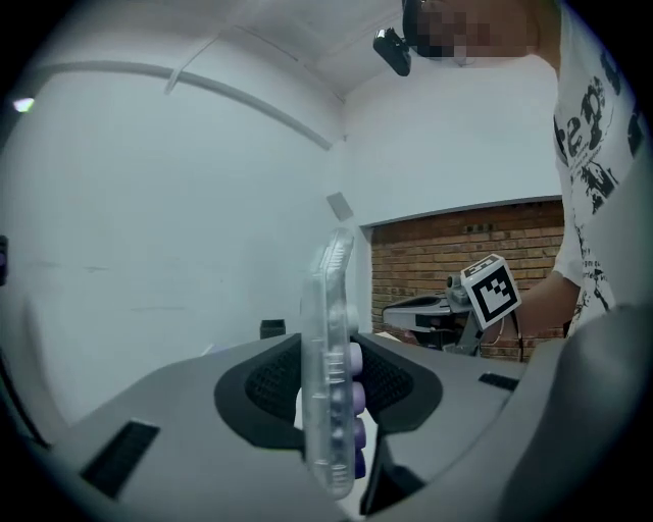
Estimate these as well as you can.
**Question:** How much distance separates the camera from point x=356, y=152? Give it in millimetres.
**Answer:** Approx. 1298 mm.

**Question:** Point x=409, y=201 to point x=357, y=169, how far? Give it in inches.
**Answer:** Approx. 23.2 in.

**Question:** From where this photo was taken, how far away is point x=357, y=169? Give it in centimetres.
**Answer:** Approx. 128.5 cm.

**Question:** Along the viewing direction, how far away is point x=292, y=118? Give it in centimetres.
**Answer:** Approx. 95.0 cm.

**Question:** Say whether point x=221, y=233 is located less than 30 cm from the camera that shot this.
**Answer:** No.

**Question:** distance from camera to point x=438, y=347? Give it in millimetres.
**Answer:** Approx. 190 mm.

